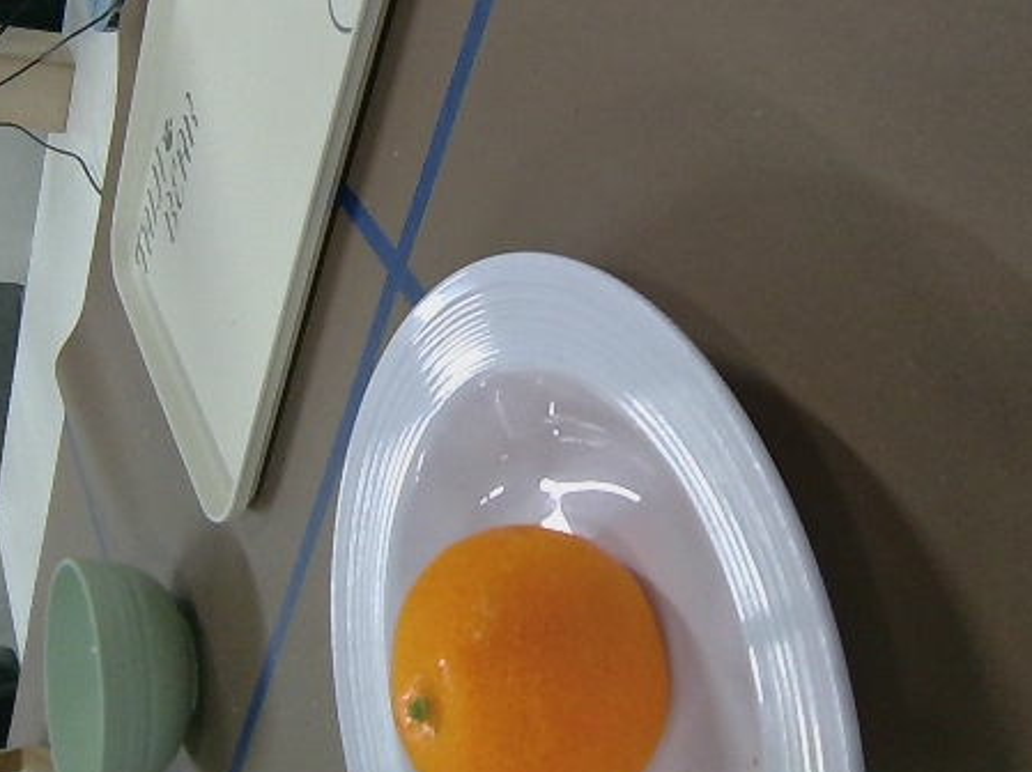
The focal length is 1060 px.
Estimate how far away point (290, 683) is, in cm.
42.9
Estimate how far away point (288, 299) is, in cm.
42.2
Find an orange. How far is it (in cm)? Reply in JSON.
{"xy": [532, 681], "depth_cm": 21.9}
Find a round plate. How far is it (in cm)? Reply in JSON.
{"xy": [536, 396], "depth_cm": 26.2}
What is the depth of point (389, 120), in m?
0.38
